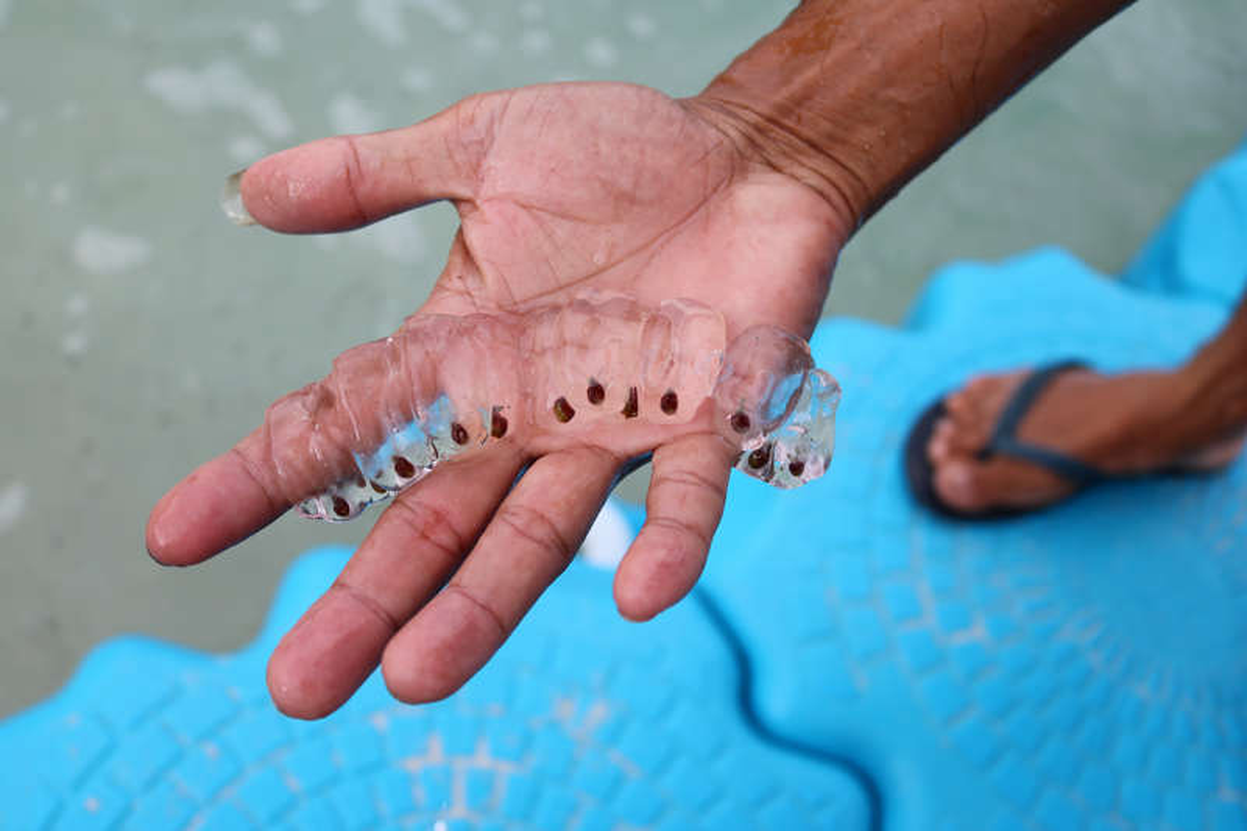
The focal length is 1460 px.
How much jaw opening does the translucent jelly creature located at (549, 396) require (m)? 0.034 meters
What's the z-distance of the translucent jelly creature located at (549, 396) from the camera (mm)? 356 millimeters
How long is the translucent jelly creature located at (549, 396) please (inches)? 5.3 inches
